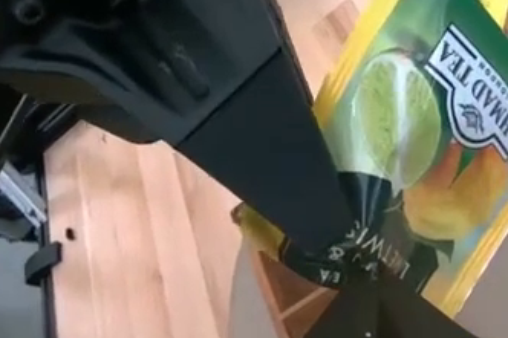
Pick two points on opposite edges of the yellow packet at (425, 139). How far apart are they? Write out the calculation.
Actual size ~ 5.8 cm
Endpoints: (326, 285), (500, 30)
Apparent size = sqrt((500 - 326)**2 + (285 - 30)**2) = 309 px
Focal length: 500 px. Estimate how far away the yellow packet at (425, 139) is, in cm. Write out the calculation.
Distance = focal length * actual size / apparent size = 500 * 5.8 / 309 = 9.4 cm
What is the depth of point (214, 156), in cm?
9.6
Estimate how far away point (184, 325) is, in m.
0.426
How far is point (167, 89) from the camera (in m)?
0.097
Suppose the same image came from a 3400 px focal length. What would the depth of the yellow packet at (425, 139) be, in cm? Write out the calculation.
Distance = focal length * actual size / apparent size = 3400 * 5.8 / 309 = 63.8 cm
